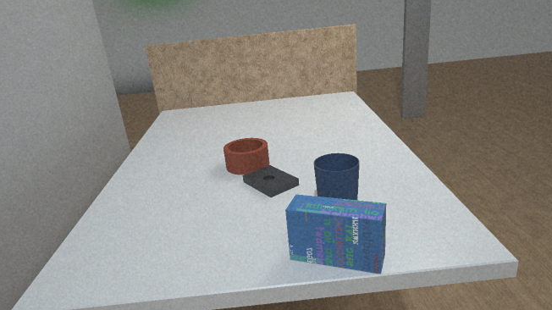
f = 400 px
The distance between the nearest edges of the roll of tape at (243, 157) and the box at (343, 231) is 0.275 m.
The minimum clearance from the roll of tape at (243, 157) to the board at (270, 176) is 0.015 m.
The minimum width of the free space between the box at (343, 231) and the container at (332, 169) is 0.067 m.
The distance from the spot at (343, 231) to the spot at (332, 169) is 0.187 m.
